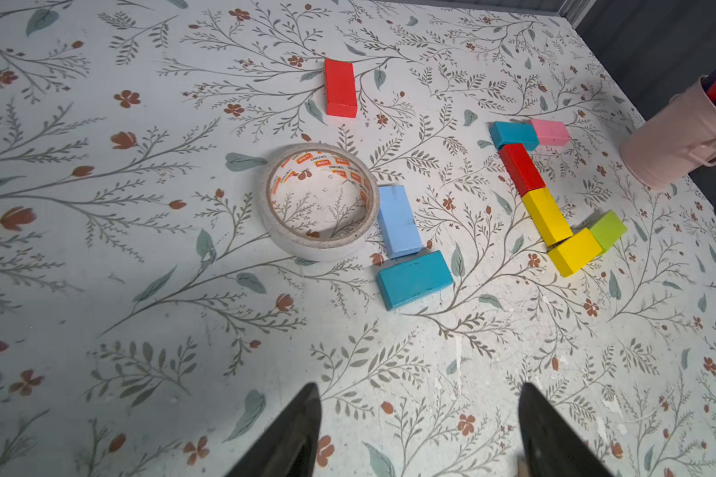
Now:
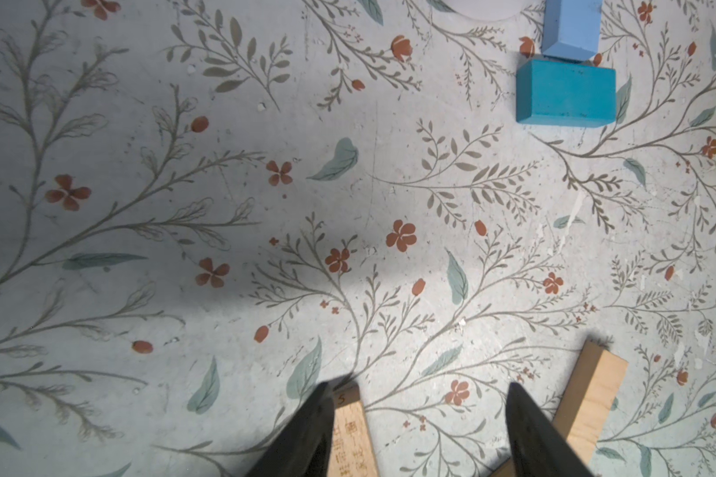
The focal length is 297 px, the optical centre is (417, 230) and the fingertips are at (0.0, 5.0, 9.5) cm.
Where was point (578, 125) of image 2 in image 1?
[433, 292]
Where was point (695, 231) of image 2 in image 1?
[556, 321]
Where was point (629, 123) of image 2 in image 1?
[470, 272]
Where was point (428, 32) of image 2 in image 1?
[302, 282]
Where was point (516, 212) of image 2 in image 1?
[413, 379]
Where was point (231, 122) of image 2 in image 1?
[147, 426]
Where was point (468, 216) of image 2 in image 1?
[374, 403]
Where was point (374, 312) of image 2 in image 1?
out of view
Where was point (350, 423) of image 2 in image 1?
out of view
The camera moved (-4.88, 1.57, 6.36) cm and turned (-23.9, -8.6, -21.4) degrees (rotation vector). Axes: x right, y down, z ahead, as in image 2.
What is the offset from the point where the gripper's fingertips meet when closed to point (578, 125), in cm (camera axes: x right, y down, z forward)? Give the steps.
Same point in image 1: (433, 292)
Lens distortion: small
Without the rotation = (433, 292) rotated by (23.9, 8.6, 21.4) degrees = (477, 179)
Parallax in x = 477 − 578 = -101 px
Pixels from centre = 477 − 417 = 60 px
Depth = (focal length × move right − pixels from centre × move ahead) / parallax = (297 × (-4.88) − 60 × 6.36) / (-101) = (-1449.36 − 381.6) / (-101) = -1830.96 / (-101) = 18.1 cm
Right of the camera ≈ 9.8 cm
Down from the camera ≈ -6.0 cm
From the fingertips = (right, down, depth) − fingertips = (9.8, -6.0, 18.1) − (0.0, 5.0, 9.5) = (9.8, -11.0, 8.6) cm
Would the fingertips close on that exact spot? no
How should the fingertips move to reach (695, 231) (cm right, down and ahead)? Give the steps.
Same point in image 1: (556, 321)
Lens distortion: small
Without the rotation = (556, 321) rotated by (23.9, 8.6, 21.4) degrees = (580, 251)
Parallax in x = 580 − 695 = -115 px
Pixels from centre = 580 − 417 = 163 px
Depth = (focal length × move right − pixels from centre × move ahead) / parallax = (297 × (-4.88) − 163 × 6.36) / (-115) = (-1449.36 − 1036.68) / (-115) = -2486.04 / (-115) = 21.6 cm
Right of the camera = (x − centre x) × depth / focal length = (695 − 417) × 21.6 / 297 = 20.2 cm
Down from the camera = (y − centre y) × depth / focal length = (231 − 230) × 21.6 / 297 = 0.1 cm
From the fingertips = (right, down, depth) − fingertips = (20.2, 0.1, 21.6) − (0.0, 5.0, 9.5) = (20.2, -4.9, 12.1) cm
Would the fingertips close on that exact spot? no
